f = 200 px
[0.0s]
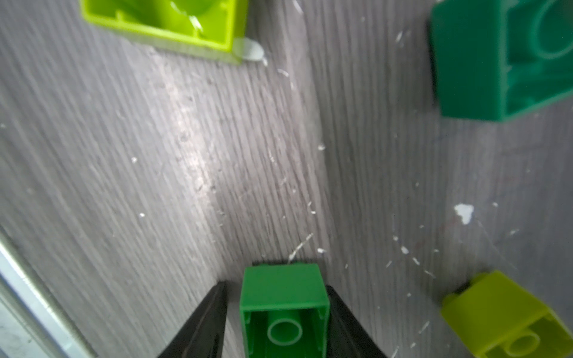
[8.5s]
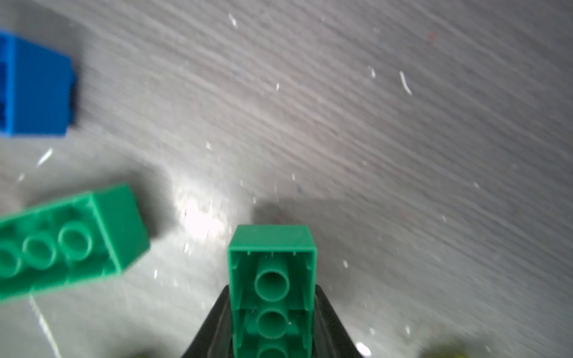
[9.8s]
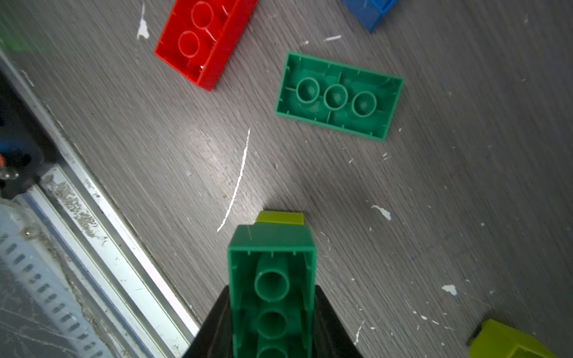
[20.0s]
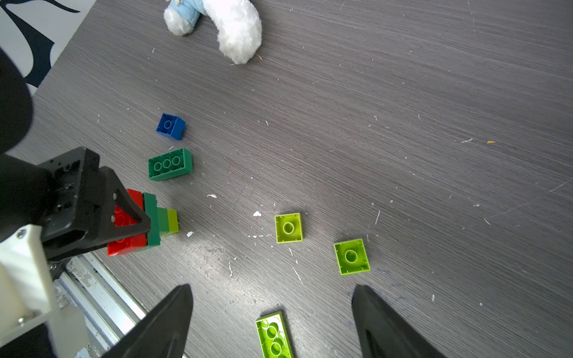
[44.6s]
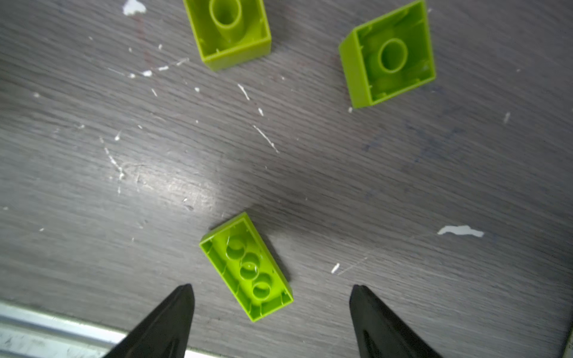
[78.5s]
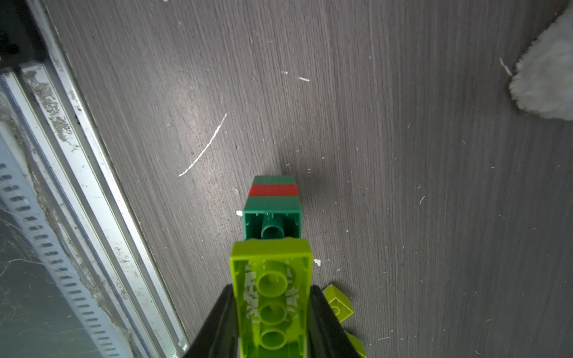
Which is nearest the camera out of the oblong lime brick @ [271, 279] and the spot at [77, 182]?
oblong lime brick @ [271, 279]
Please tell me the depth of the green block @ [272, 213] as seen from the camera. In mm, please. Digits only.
109
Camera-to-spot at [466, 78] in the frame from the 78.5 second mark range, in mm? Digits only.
175
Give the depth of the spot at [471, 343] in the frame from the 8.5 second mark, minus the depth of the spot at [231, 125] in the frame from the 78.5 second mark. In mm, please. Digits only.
-83
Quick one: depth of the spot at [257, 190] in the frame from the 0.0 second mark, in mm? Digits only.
81
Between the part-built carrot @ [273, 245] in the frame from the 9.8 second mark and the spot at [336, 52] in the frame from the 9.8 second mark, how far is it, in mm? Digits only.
118
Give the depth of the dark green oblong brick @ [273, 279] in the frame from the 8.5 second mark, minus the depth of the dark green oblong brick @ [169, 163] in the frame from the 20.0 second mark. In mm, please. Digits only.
-222
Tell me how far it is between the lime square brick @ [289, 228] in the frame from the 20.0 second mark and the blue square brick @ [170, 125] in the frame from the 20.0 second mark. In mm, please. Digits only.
238
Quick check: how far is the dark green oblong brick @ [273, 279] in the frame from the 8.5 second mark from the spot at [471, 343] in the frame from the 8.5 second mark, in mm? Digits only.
117
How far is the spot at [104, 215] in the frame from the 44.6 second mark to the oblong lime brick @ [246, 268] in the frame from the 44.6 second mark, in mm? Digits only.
95
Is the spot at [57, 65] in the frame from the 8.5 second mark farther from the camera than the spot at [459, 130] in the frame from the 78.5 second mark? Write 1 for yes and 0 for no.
0
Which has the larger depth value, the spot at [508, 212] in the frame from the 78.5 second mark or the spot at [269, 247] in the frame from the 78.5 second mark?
spot at [508, 212] in the frame from the 78.5 second mark
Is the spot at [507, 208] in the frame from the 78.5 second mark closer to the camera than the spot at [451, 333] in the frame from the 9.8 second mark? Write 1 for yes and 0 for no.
0
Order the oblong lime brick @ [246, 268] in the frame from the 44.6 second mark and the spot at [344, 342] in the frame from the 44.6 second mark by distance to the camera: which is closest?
oblong lime brick @ [246, 268] in the frame from the 44.6 second mark
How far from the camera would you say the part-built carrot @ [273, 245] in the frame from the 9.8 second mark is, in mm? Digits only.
72
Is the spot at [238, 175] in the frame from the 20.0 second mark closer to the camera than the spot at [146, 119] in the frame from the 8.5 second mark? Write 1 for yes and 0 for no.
0
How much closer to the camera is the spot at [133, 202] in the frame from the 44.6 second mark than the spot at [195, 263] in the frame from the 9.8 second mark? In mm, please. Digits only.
44
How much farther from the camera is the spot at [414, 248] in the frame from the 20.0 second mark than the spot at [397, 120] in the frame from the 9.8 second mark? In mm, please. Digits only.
100
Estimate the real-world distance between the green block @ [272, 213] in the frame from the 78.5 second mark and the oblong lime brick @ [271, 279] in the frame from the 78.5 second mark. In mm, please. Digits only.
33
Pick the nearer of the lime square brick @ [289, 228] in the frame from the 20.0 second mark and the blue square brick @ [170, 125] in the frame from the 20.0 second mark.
lime square brick
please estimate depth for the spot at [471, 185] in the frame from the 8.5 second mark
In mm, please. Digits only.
92
